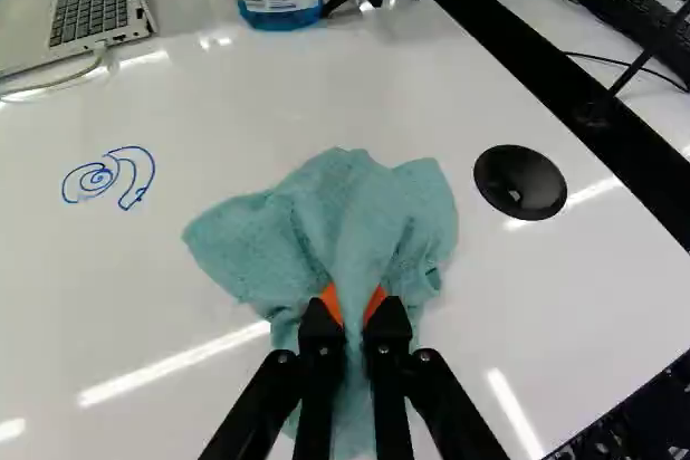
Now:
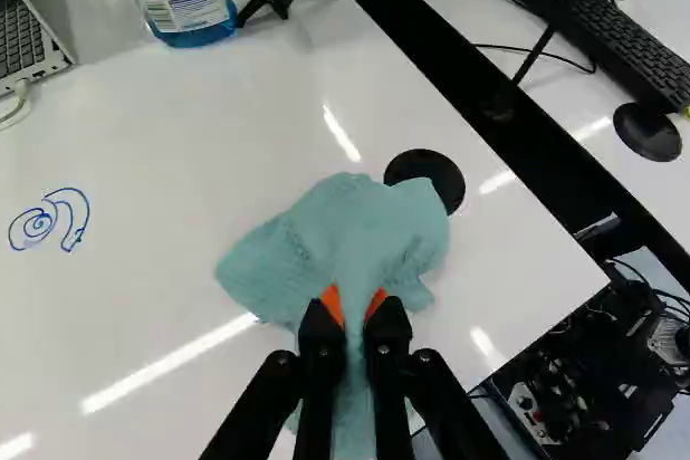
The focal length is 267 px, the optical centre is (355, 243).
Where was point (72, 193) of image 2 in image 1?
[138, 152]
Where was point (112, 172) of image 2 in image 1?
[183, 136]
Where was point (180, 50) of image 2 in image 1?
[263, 33]
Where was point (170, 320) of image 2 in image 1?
[228, 297]
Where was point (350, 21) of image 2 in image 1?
[433, 22]
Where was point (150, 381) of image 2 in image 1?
[197, 365]
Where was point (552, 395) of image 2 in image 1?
[594, 453]
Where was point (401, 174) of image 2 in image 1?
[493, 169]
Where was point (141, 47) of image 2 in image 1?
[224, 26]
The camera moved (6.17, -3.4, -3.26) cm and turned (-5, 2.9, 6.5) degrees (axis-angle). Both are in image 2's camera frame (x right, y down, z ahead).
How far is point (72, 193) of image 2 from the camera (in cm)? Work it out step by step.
Match in image 1: (138, 152)
Lens distortion: too large to triangulate
Estimated depth: about 27.8 cm
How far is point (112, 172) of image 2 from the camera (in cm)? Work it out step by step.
Match in image 1: (183, 136)
Lens distortion: small
Corrected for the turn = (183, 136) rotated by (5, -2.9, -6.5) degrees = (143, 126)
Disparity in y = 126 - 172 = -46 px
Pixels from centre = 126 - 243 = -117 px
Depth = (focal length * move down - pixels from centre * move ahead) / disparity = (267 * (-3.4) - (-117) * (-3.26)) / (-46) = (-907.8 - 381.42) / (-46) = -1289.22 / (-46) = 28.0 cm
